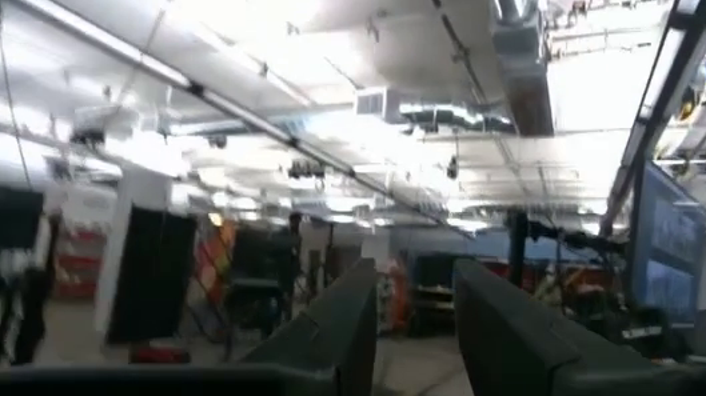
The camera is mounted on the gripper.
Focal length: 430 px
- Would you say the surface at 582,82 is behind the surface at 146,170, depth-wise, from the camera's view? Write 1 for yes and 0 for no.
= 0
- Checking: how far is the surface at 46,104 from my camera right now in meters?
= 4.30
- How far are the surface at 534,362 and the surface at 582,82 from each other in meters?
= 3.54
- which is nearer, the surface at 4,342 or the surface at 151,348
= surface at 4,342
